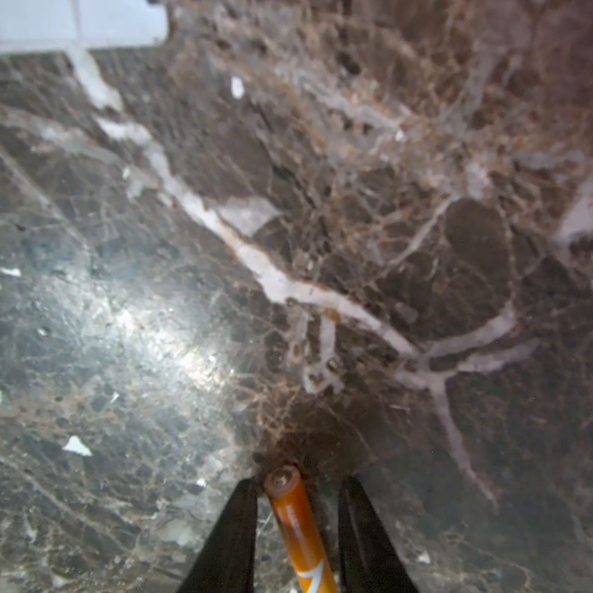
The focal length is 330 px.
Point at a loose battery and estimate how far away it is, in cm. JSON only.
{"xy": [294, 517], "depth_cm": 9.1}
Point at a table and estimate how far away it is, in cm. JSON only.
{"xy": [492, 256], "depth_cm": 7.7}
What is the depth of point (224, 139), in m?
0.074
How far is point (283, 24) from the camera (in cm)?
6.7
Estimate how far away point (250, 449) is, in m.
0.096
